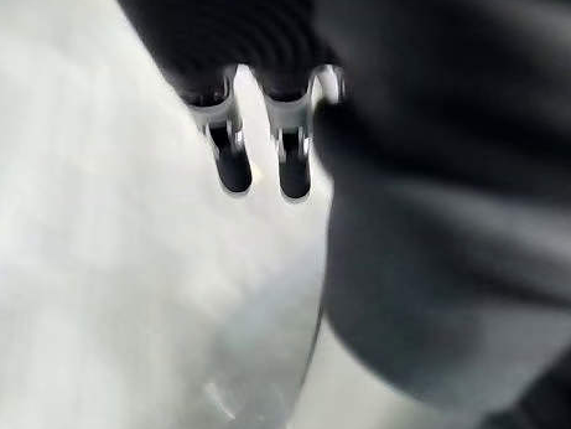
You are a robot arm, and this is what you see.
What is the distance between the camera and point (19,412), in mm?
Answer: Approximately 495 mm.
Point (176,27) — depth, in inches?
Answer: Approximately 3.5 in.
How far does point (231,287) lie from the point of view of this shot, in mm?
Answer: Approximately 657 mm.
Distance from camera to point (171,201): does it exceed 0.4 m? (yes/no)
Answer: Yes.
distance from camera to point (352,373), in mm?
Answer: Approximately 138 mm.
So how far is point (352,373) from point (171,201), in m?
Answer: Approximately 0.660 m.
